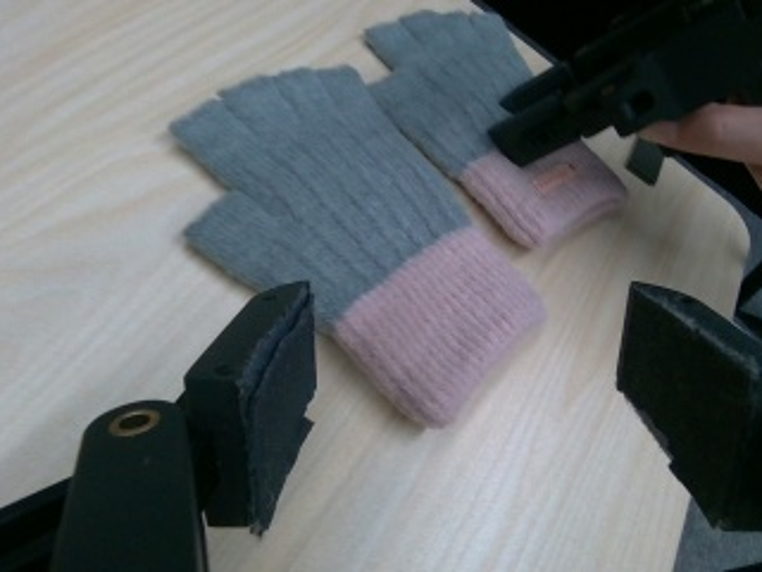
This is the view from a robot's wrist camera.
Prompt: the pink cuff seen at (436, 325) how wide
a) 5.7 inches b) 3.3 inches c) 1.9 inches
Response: c

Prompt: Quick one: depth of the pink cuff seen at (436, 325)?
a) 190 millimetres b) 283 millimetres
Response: a

